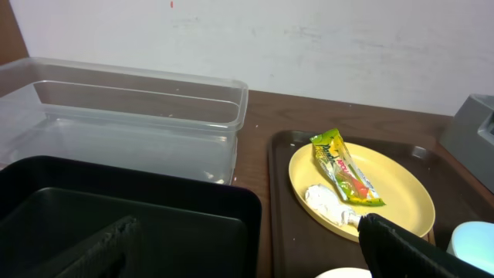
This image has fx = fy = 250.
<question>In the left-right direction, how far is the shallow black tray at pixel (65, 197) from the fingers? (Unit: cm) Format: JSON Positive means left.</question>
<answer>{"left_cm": 21}</answer>
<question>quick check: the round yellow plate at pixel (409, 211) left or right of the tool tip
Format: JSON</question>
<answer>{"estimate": "right"}</answer>
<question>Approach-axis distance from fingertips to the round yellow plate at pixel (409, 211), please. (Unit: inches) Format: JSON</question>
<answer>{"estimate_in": 7}</answer>
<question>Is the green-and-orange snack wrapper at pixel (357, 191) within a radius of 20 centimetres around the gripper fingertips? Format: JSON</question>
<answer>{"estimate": false}</answer>
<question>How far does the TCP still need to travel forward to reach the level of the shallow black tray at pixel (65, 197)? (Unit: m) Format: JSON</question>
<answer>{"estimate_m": 0.15}</answer>
